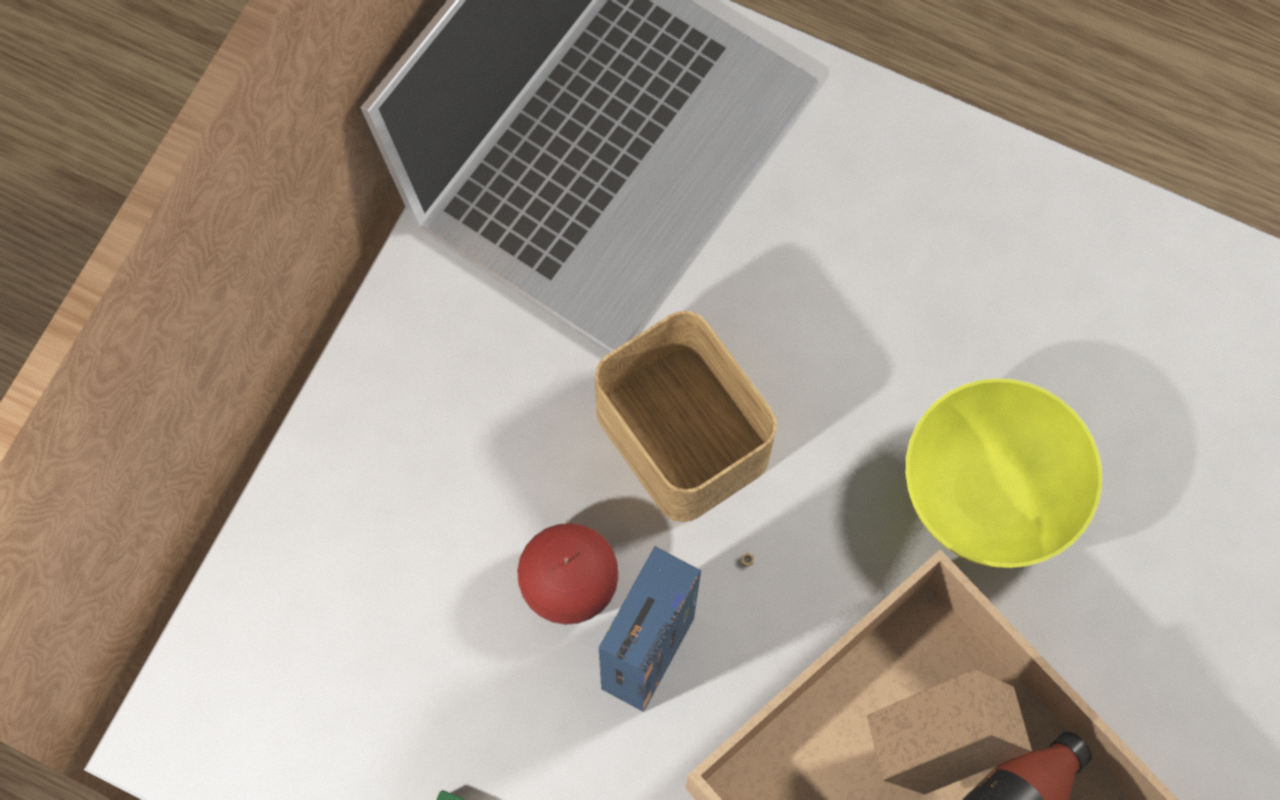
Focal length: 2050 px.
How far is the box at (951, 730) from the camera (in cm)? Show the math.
True span ≈ 11.1 cm
Opposite edges: (878, 760), (1017, 704)
Span in the image = √((1017 - 878)² + (760 - 704)²) = 150 px
Depth = focal length × true span / span in the image = 2050 × 11.1 / 150 = 151.7 cm
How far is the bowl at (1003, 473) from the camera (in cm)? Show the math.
True span ≈ 15.3 cm
Opposite edges: (906, 473), (1101, 473)
Span in the image = 1101 - 906 = 195 px
Depth = focal length × true span / span in the image = 2050 × 15.3 / 195 = 160.8 cm
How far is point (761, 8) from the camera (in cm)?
255.9
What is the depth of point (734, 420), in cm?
167.8
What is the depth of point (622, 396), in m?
1.68
